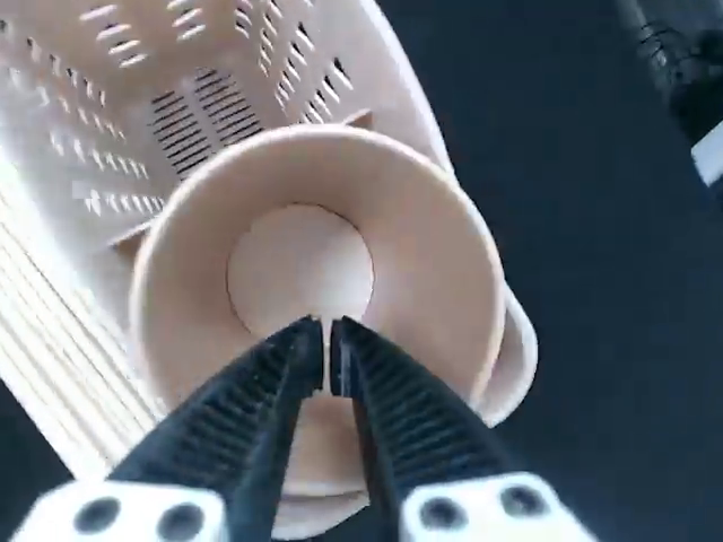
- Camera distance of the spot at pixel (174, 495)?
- roughly 77 mm
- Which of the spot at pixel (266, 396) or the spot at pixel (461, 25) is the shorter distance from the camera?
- the spot at pixel (266, 396)
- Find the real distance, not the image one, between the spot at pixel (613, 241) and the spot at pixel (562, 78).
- roughly 102 mm
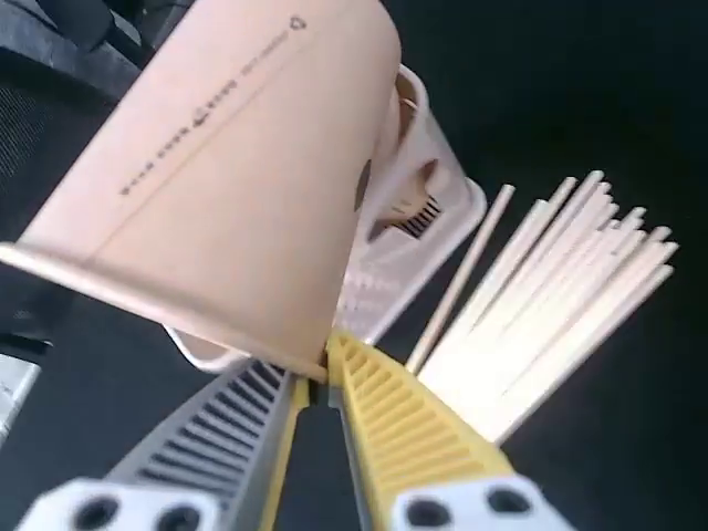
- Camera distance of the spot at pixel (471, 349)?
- roughly 318 mm
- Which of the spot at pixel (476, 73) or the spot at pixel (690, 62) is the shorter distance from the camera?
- the spot at pixel (690, 62)
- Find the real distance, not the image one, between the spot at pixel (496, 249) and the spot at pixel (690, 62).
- roughly 155 mm
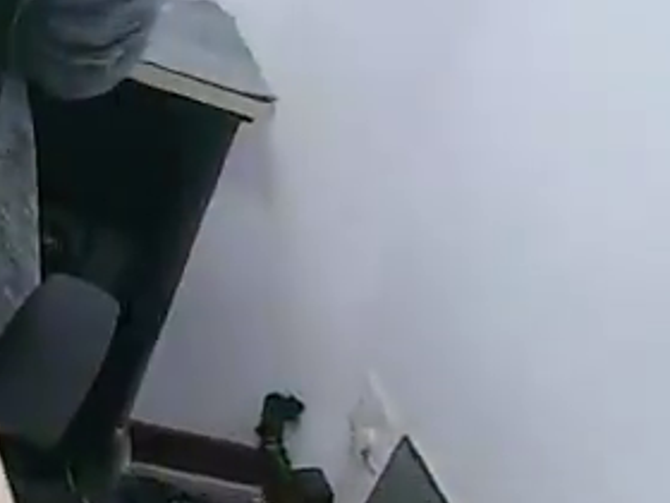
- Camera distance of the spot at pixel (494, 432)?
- roughly 1137 mm
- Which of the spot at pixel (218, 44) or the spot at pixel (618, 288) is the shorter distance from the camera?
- the spot at pixel (618, 288)
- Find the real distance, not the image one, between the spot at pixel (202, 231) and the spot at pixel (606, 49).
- roughly 580 mm
